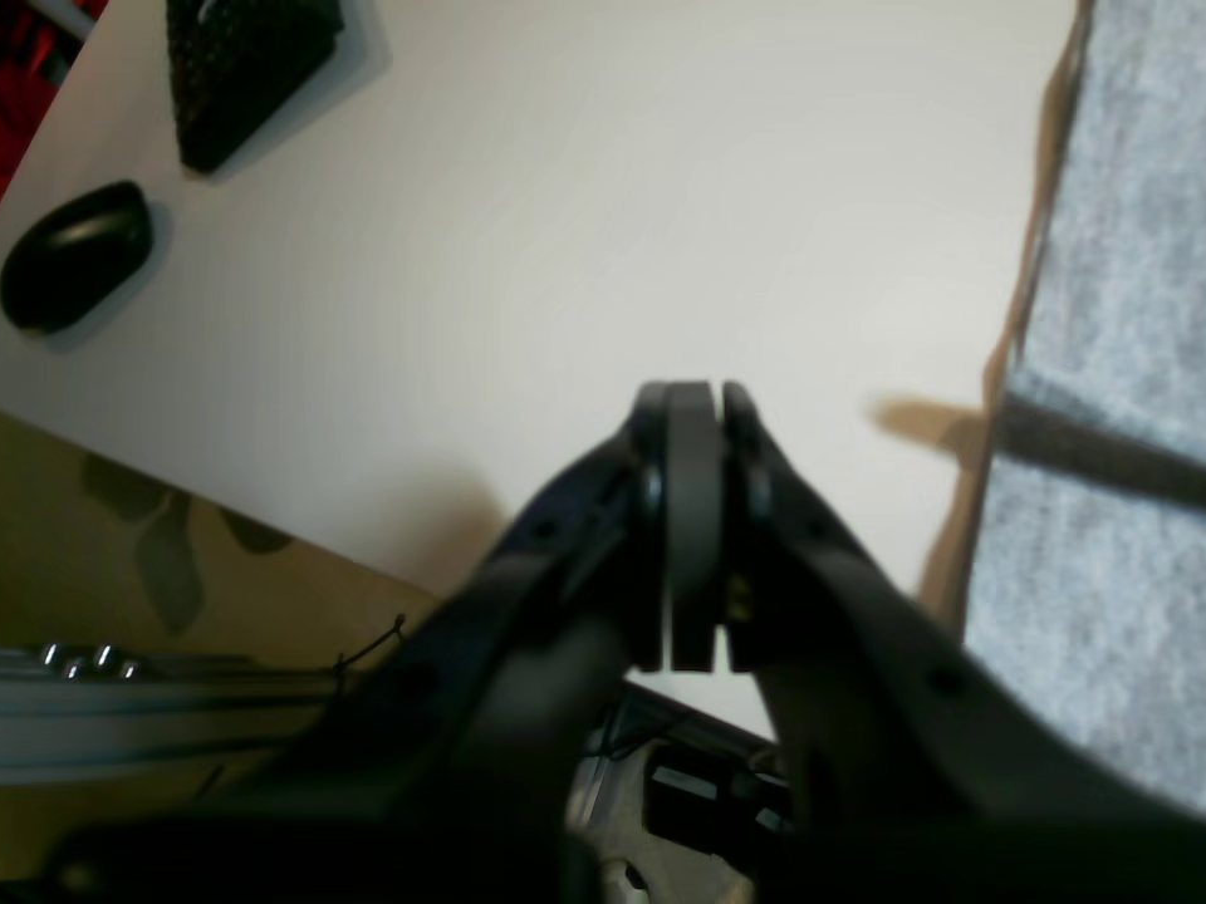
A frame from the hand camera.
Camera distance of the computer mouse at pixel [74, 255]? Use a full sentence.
The computer mouse at pixel [74, 255] appears at a camera distance of 40.8 cm.
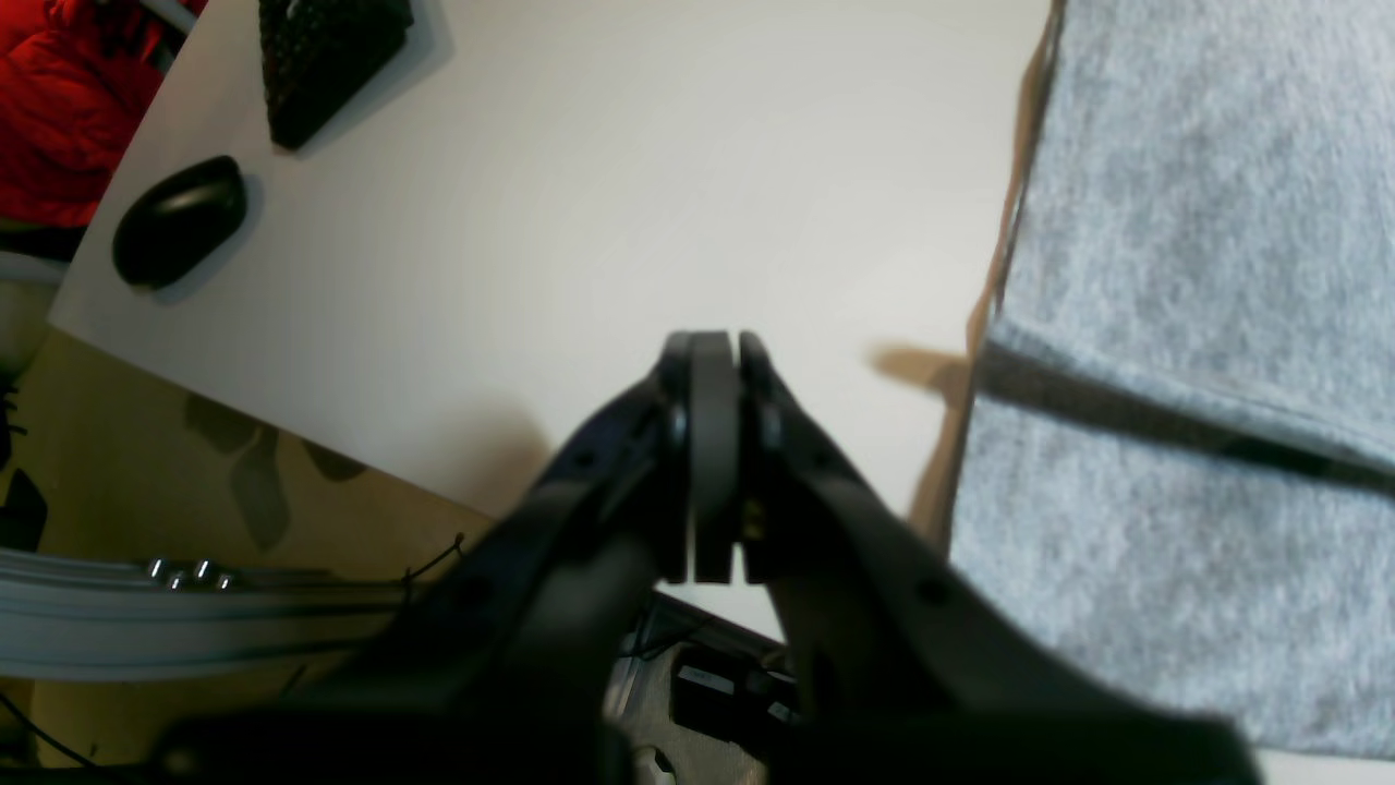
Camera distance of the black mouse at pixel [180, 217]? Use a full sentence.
The black mouse at pixel [180, 217] appears at a camera distance of 40.8 cm.
